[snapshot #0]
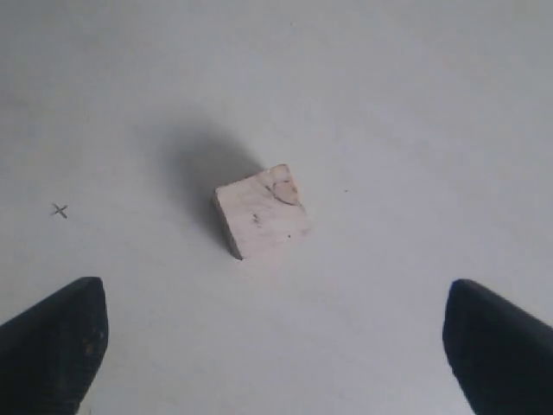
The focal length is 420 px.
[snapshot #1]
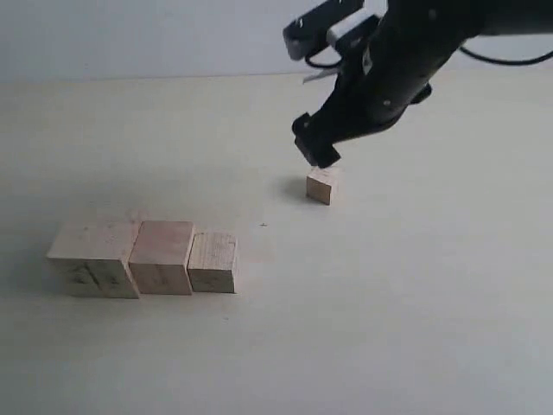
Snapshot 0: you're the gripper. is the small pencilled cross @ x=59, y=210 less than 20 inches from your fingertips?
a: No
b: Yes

b

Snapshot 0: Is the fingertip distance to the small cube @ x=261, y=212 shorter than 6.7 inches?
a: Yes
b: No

a

